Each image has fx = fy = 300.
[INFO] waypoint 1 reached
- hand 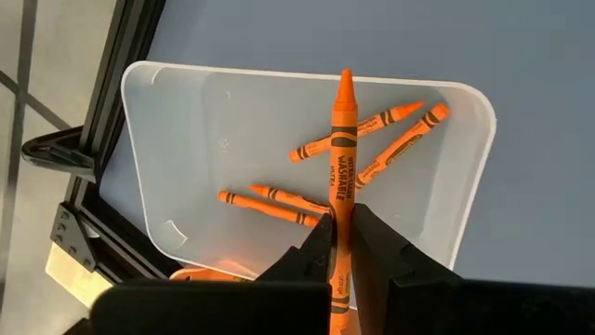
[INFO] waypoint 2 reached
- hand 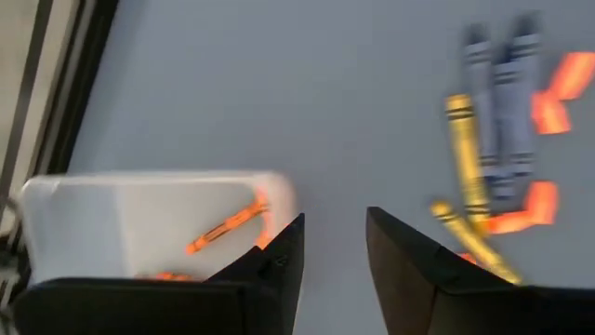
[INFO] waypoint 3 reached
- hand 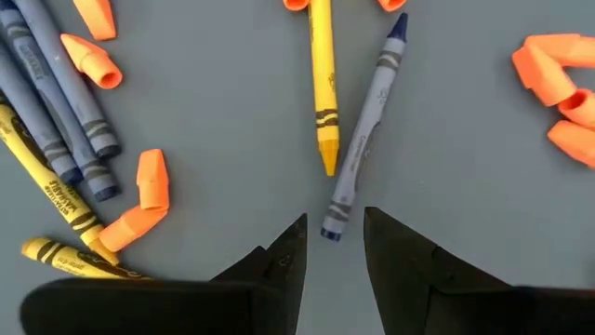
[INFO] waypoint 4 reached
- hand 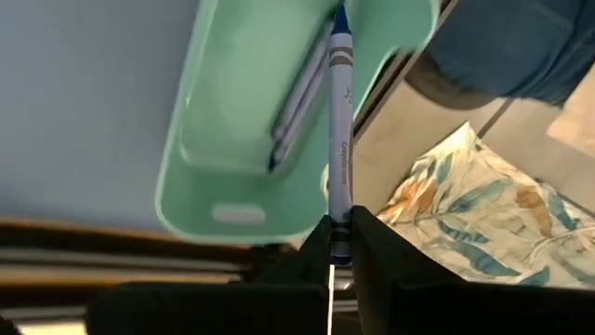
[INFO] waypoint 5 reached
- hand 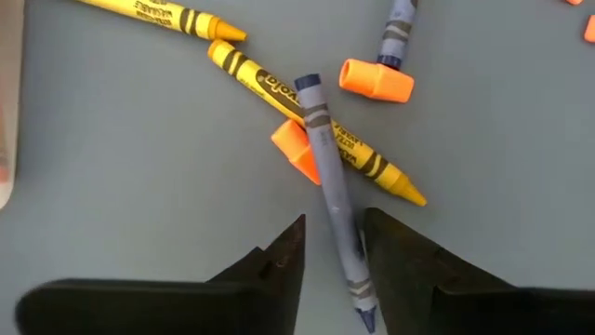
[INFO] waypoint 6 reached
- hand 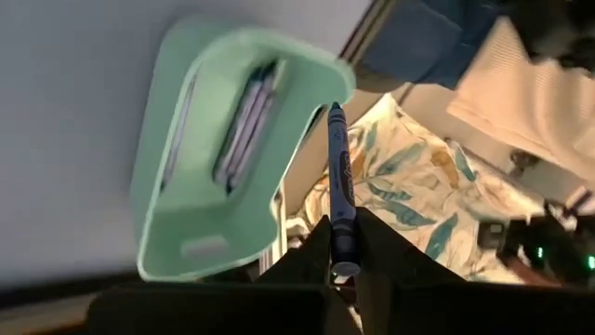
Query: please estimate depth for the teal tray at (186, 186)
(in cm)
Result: It's 22.2cm away.
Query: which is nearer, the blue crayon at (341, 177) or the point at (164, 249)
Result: The blue crayon at (341, 177) is nearer the lens.
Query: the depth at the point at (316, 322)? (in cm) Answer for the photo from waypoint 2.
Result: Around 23.6cm.
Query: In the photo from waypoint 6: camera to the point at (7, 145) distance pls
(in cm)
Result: 14.5cm or so.
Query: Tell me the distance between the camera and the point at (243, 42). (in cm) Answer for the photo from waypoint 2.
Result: 21.5cm.
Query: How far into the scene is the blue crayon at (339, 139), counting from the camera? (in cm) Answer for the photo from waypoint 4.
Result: Roughly 10.3cm from the viewpoint.
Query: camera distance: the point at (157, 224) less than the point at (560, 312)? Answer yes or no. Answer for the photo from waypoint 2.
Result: no
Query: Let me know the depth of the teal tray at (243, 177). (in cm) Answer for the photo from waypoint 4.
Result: Its depth is about 21.2cm.
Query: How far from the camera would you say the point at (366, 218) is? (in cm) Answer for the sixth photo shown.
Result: I'd say 9.3cm.
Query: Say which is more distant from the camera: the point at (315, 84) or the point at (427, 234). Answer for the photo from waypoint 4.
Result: The point at (427, 234) is further away.
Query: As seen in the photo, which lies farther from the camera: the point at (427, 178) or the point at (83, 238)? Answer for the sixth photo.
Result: The point at (427, 178) is further away.
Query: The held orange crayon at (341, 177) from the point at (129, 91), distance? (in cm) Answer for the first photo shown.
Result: Estimated: 13.5cm.
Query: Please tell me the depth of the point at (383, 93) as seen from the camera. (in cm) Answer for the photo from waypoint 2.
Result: The point at (383, 93) sits about 19.6cm away.
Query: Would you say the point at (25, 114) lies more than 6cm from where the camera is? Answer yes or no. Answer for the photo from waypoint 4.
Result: yes
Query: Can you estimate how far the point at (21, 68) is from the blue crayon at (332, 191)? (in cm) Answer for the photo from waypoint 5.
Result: Roughly 13.4cm in a straight line.
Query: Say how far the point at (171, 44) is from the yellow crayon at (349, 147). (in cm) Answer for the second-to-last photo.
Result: Roughly 7.8cm.
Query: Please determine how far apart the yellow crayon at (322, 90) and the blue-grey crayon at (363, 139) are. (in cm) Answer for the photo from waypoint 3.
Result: Estimated: 2.5cm.
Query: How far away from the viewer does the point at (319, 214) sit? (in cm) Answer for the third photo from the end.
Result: Roughly 19.7cm.
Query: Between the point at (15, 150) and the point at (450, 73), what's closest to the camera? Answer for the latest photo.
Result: Going with the point at (15, 150).
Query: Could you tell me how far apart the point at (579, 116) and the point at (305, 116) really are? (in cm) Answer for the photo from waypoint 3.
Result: About 10.3cm, straight-line.
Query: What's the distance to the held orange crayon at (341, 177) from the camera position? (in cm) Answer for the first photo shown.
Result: 9.6cm from the camera.
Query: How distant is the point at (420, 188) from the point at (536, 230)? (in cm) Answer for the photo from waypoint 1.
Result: It comes to 7.4cm.
